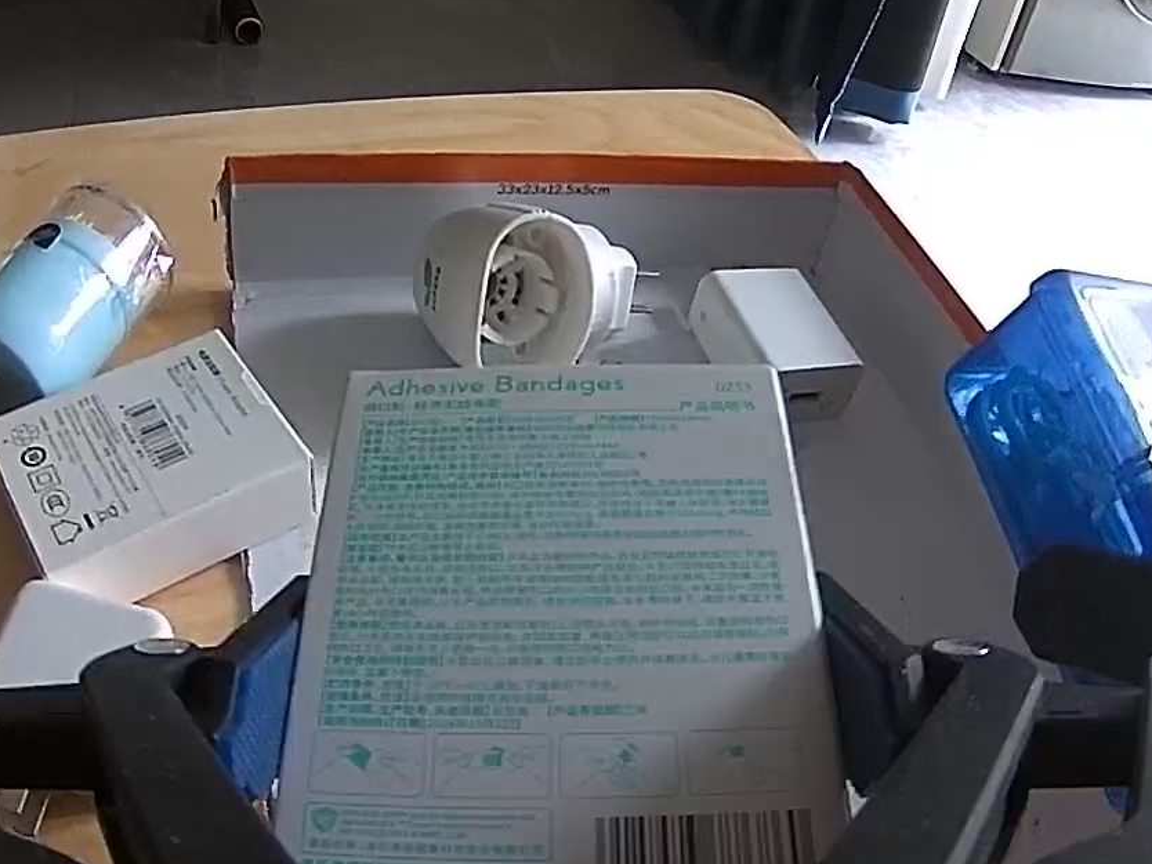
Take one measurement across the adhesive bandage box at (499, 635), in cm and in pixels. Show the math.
Real span ≈ 6.5 cm
Opposite edges: (300, 639), (821, 631)
Apparent span = √((821 - 300)² + (639 - 631)²) = 521 px
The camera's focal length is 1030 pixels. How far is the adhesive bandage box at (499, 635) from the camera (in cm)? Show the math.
Depth = focal length × real span / apparent span = 1030 × 6.5 / 521 = 12.9 cm
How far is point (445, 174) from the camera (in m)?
0.336
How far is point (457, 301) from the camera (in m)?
0.292
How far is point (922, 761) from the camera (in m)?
0.077
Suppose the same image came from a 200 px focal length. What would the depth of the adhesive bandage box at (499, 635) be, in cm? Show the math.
Depth = focal length × real span / apparent span = 200 × 6.5 / 521 = 2.5 cm
